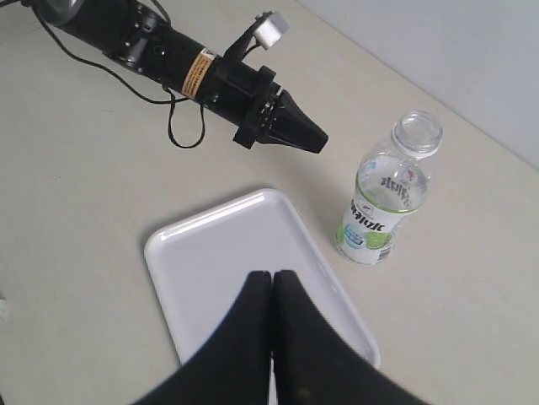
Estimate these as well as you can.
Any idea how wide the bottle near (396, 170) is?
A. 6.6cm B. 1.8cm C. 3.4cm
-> A
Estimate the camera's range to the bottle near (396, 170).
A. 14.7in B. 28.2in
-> A
